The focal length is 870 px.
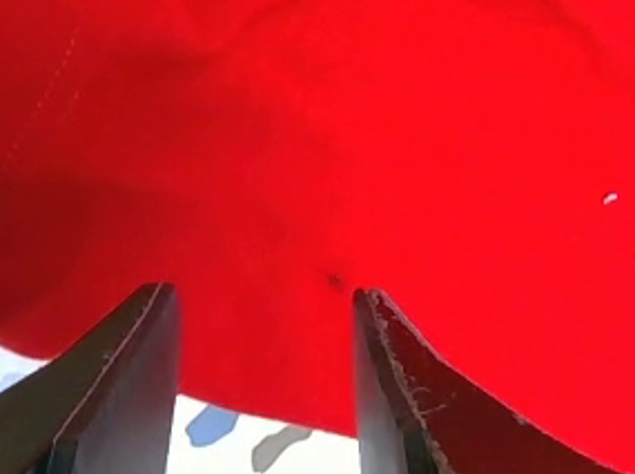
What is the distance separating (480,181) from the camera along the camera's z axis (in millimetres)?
225

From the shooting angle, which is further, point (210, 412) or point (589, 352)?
point (589, 352)

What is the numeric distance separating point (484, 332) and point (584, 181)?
51mm

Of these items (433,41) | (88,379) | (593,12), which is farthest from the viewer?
(593,12)

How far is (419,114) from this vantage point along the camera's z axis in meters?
0.21

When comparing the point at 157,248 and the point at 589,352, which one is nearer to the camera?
the point at 157,248

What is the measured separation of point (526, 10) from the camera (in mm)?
212

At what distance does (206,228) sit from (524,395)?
0.408 ft

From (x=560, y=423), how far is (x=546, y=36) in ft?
0.42

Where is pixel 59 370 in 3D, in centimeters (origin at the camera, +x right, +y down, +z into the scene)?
(-3.1, 1.6, 10.4)

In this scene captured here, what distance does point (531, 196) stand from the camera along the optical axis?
0.24 metres

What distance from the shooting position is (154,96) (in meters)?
0.17

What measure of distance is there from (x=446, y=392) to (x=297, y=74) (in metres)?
0.11

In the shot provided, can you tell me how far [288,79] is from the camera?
18.7cm

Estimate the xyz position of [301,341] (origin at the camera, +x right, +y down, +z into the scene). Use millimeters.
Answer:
(-4, 25, 217)

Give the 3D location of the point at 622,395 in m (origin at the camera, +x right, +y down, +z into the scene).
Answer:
(0.100, 0.051, 0.291)

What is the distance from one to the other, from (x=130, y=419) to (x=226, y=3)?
0.317ft

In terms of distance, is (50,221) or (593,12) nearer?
(50,221)

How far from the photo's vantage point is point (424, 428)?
88 millimetres

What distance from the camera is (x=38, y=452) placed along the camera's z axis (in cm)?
8.1

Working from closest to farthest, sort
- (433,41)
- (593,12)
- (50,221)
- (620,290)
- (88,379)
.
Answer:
(88,379) → (50,221) → (433,41) → (593,12) → (620,290)

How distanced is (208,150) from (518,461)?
0.394ft

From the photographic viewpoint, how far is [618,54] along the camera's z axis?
23.3 cm
